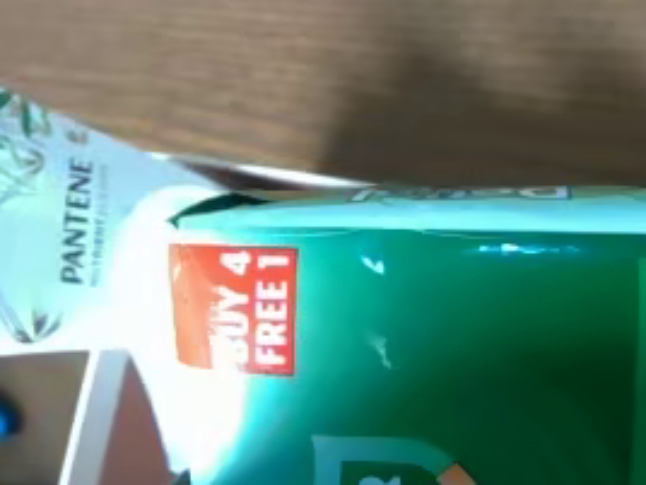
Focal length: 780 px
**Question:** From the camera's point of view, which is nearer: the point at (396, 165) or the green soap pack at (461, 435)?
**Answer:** the green soap pack at (461, 435)

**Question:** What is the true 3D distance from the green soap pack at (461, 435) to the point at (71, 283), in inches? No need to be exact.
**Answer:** approximately 6 inches

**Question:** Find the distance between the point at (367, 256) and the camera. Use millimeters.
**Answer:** approximately 66 millimeters

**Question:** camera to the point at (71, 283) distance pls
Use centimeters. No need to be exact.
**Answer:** approximately 21 centimeters

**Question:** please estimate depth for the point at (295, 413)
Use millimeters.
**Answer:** approximately 70 millimeters

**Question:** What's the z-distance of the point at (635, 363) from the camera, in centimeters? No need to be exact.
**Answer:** approximately 6 centimeters

